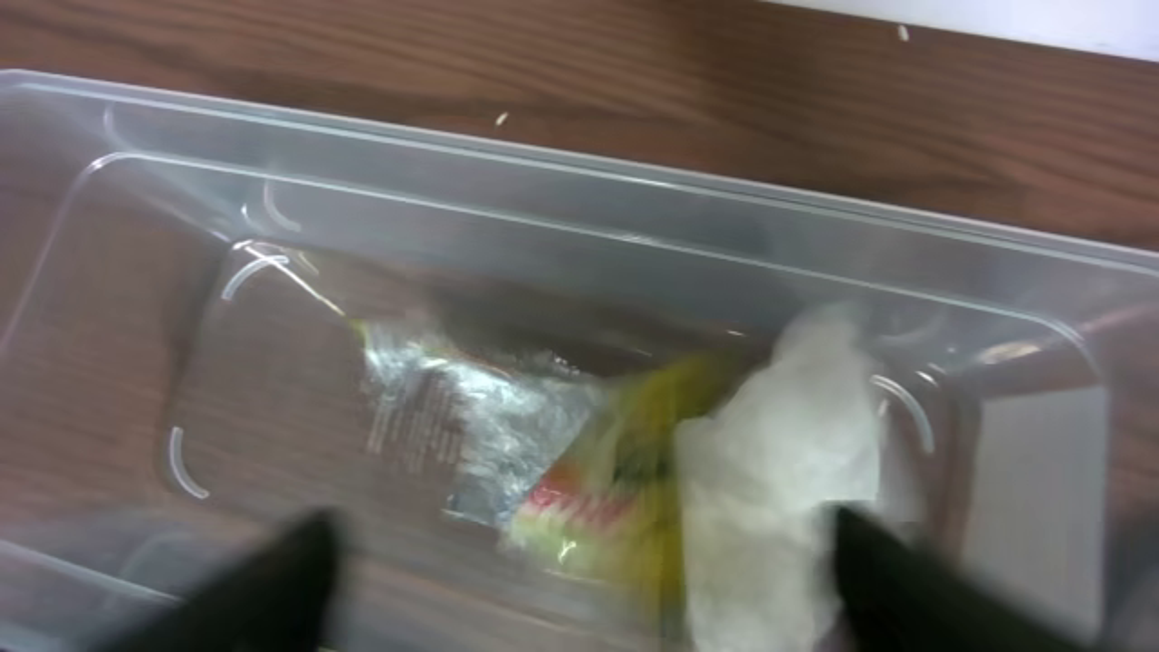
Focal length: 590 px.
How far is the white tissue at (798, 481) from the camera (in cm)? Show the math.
True size ≈ 6.3 cm
Opposite edges: (679, 490), (878, 476)
Size in pixels = √((878 - 679)² + (490 - 476)²) = 199 px
Depth = focal length · true size / size in pixels = 590 · 6.3 / 199 = 18.7 cm
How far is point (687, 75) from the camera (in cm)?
25.2
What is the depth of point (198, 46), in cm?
28.2
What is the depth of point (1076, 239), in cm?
21.9
